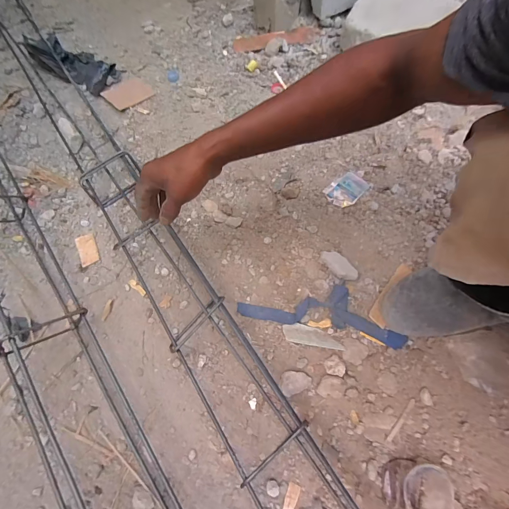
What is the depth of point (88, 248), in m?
0.609
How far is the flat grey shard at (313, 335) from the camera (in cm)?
52.5
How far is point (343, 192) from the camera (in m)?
0.643
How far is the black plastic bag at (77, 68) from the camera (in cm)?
83.1
